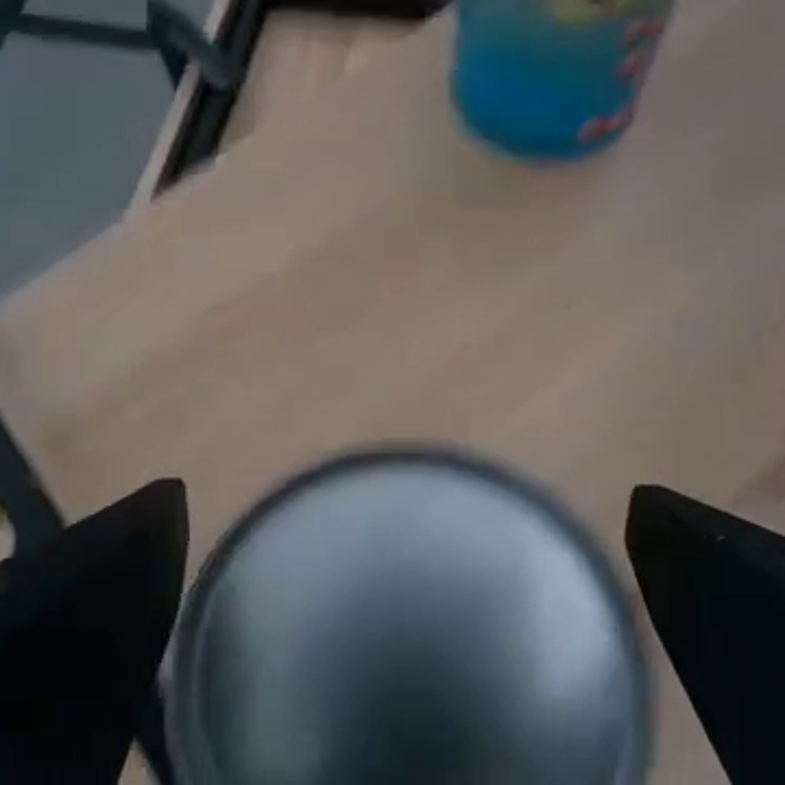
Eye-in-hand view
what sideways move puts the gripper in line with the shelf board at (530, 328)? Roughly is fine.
4 centimeters to the right
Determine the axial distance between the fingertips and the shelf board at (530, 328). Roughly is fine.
about 11 centimeters
